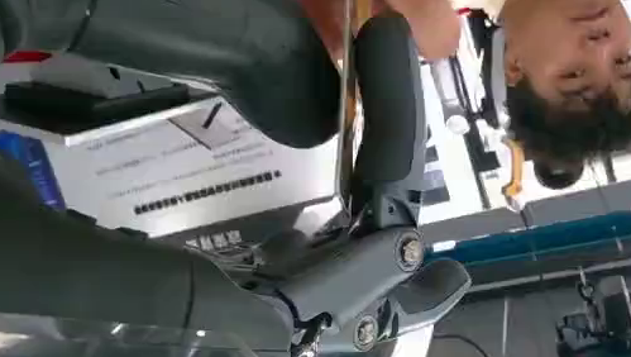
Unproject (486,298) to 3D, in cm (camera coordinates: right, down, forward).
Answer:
(134.3, 93.7, 428.0)

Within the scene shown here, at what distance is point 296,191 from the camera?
17.782 ft

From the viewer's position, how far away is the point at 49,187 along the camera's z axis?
6167mm

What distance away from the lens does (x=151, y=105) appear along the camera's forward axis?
1.149m

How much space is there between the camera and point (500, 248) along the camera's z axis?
157.06 inches

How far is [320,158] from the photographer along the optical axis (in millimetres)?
5276

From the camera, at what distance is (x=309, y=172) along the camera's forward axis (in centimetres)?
533.4

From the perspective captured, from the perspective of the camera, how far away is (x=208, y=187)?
5.652 meters

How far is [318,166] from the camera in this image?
17.369 feet

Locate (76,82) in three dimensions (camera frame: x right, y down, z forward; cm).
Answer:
(-46.8, -18.9, 109.7)

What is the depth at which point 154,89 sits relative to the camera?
46.72 inches
